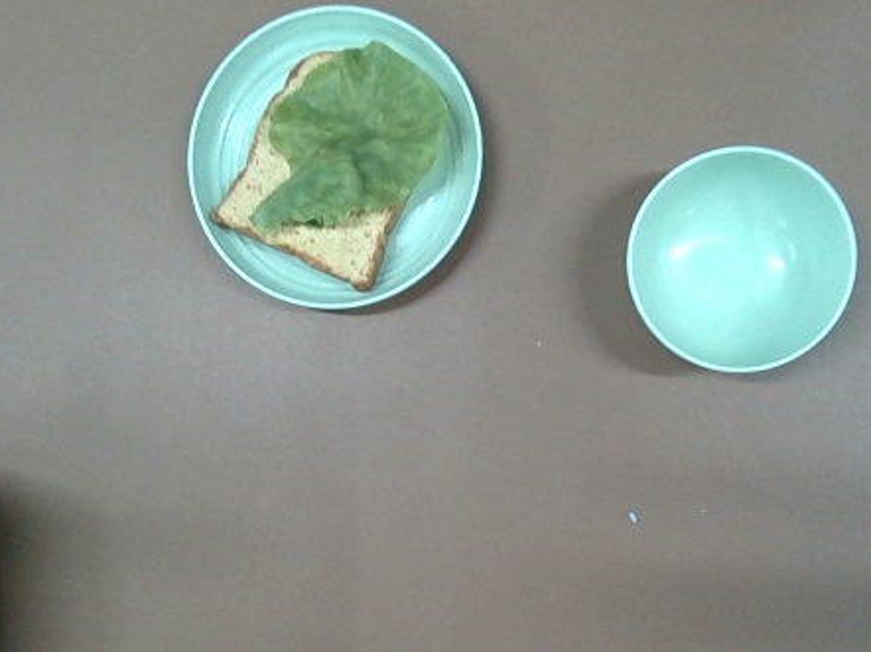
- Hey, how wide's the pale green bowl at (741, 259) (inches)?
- 5.3 inches.
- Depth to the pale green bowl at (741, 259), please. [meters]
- 0.498 meters.
